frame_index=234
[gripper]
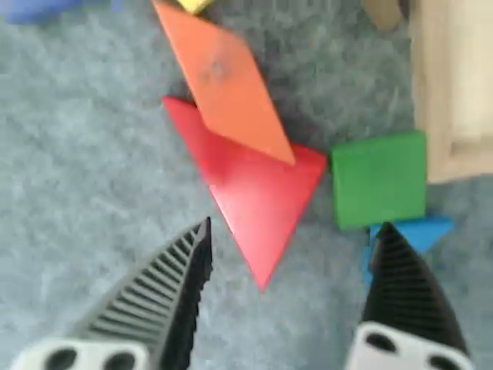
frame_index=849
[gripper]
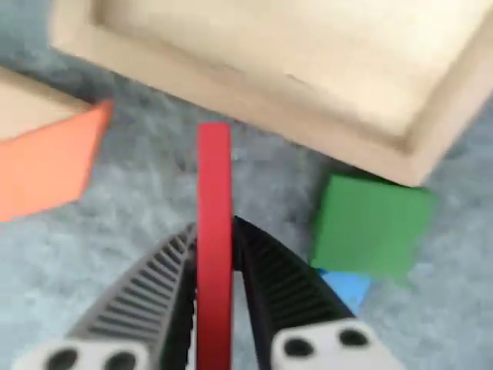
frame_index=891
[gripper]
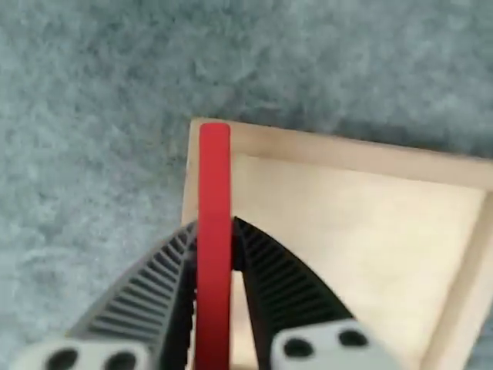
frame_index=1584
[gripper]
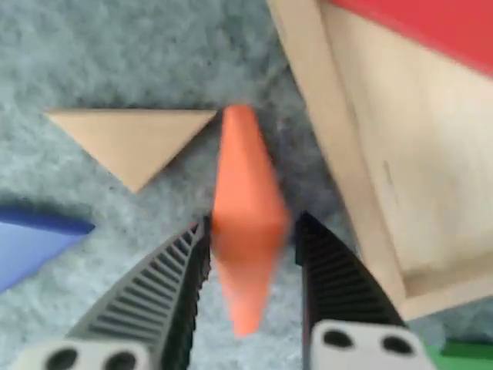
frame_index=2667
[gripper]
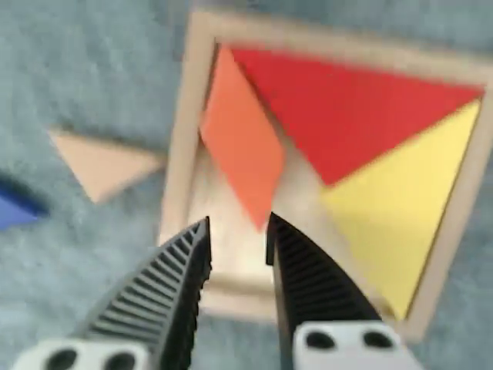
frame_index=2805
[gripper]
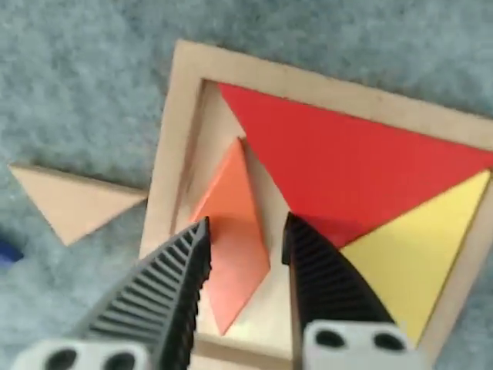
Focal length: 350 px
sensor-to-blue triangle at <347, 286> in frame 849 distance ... 145 mm.
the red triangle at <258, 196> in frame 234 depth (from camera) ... 139 mm.
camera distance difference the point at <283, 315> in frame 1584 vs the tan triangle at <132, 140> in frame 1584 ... 38 mm.
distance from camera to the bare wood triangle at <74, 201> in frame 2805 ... 125 mm.
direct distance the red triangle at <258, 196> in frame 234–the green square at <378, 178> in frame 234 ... 49 mm.
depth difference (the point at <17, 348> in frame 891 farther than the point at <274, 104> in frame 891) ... 39 mm.
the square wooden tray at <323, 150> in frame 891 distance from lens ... 131 mm.
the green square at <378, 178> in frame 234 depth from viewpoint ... 140 mm.
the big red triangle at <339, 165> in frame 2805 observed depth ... 122 mm.
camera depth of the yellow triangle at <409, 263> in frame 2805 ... 132 mm.
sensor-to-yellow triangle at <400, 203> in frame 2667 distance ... 147 mm.
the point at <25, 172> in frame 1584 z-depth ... 115 mm.
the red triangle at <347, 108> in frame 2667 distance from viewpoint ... 139 mm.
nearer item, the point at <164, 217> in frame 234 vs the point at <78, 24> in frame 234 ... The point at <78, 24> in frame 234.
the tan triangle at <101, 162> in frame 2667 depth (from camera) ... 140 mm.
